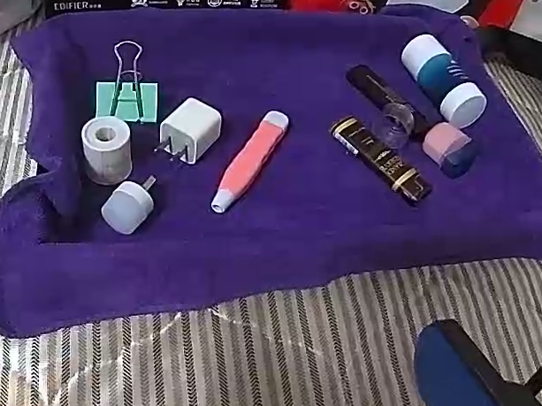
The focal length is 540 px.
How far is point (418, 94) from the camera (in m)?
0.402
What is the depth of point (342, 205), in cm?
32.7
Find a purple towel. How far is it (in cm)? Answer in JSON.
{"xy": [288, 245], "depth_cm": 26.8}
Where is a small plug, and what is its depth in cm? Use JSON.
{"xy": [129, 210], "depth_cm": 29.5}
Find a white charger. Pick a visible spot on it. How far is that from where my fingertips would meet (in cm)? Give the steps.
Where the fingertips would meet: pixel (189, 309), depth ~ 13.1 cm
White charger: pixel (191, 130), depth ~ 32.8 cm
Ahead = object depth - fingertip depth = 32.8 - 13.1 = 19.7 cm
Right of the fingertips ~ 0.1 cm
Down from the fingertips ~ -5.7 cm
Straight-line distance = sqrt(ahead**2 + right**2 + down**2) = sqrt(19.7**2 + 0.1**2 + (-5.7)**2) = 20.5 cm
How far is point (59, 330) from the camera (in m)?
0.269
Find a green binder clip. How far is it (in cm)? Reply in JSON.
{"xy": [126, 96], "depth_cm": 35.7}
